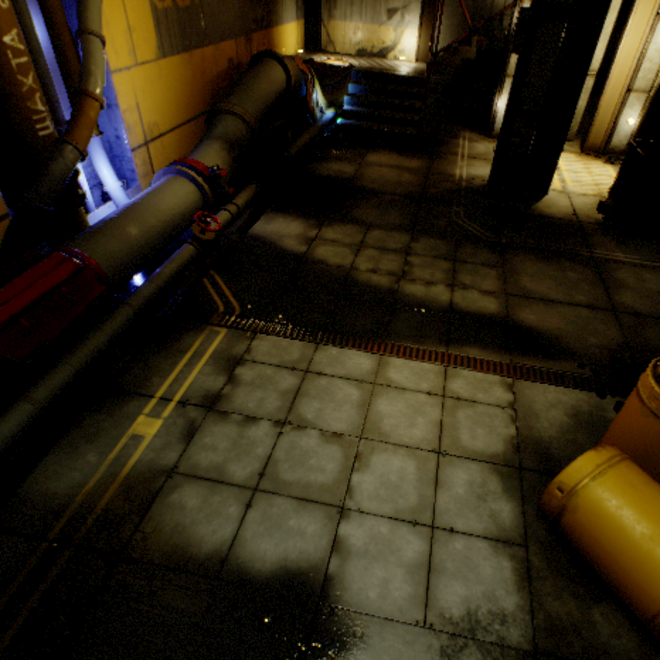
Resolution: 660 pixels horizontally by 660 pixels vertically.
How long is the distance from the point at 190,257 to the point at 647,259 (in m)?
7.21

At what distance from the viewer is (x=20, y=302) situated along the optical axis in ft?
14.9

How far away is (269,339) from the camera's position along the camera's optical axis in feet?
17.7

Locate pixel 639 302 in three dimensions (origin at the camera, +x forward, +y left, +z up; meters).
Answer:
(6.18, -4.46, 0.39)

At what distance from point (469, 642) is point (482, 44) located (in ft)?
43.4

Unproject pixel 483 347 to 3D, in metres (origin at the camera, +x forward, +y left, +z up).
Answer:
(5.33, -1.87, -0.22)

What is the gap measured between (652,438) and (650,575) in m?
1.03

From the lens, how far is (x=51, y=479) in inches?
154

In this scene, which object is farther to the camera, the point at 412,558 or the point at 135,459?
the point at 135,459

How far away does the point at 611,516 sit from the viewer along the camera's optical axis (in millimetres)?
2874

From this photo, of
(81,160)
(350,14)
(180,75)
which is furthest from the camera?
(350,14)

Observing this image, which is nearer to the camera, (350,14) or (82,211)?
(82,211)

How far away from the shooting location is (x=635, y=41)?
10.2 metres

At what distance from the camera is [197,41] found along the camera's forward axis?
8842 millimetres

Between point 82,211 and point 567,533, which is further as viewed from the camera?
point 82,211

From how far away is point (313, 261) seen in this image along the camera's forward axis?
6839 mm

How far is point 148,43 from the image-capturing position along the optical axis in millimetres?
7542

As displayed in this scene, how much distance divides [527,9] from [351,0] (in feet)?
25.9

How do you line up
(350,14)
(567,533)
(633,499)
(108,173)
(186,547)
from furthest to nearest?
1. (350,14)
2. (108,173)
3. (186,547)
4. (567,533)
5. (633,499)

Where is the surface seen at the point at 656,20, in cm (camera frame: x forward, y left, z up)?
(995, -738, 695)

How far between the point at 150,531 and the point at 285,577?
111cm

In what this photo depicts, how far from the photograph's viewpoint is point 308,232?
24.8 ft

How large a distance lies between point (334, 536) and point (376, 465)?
2.47 ft
